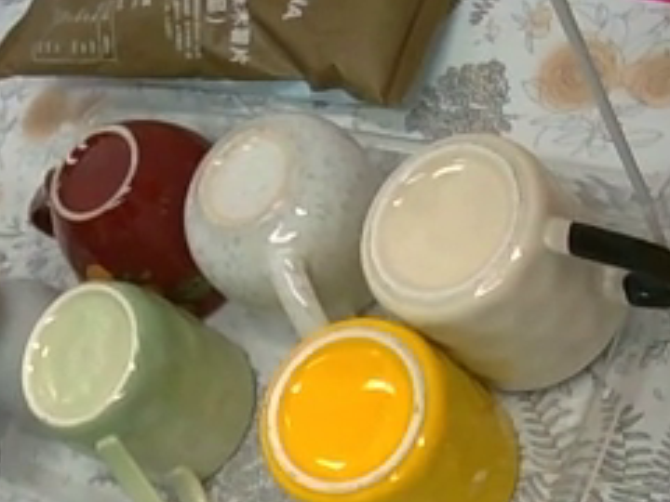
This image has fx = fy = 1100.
compared to the white mug at (478, 249), the black handle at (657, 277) is more to the right in this shot.
The yellow mug at (386, 439), when compared with the pale green mug at (129, 377) in the photo, sits on the right.
In image terms, the vertical direction the white mug at (478, 249) must move to reach the yellow mug at (386, 439) is down.
